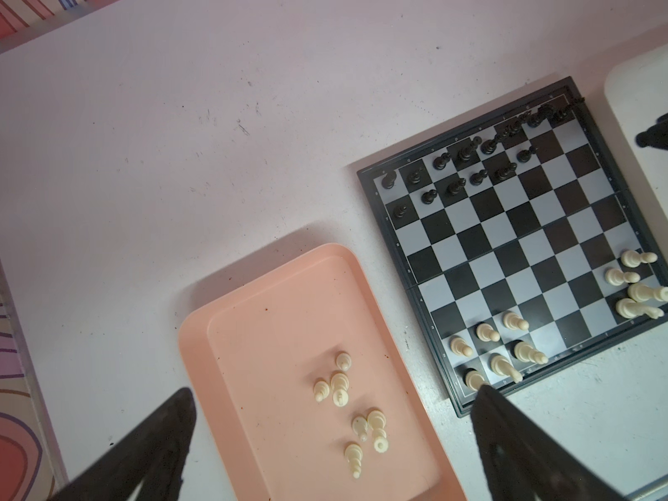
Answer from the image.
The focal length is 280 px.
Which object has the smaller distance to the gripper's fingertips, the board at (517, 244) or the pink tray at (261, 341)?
The pink tray

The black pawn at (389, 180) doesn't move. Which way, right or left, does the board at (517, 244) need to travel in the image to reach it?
Left

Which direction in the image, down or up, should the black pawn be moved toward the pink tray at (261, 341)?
Down

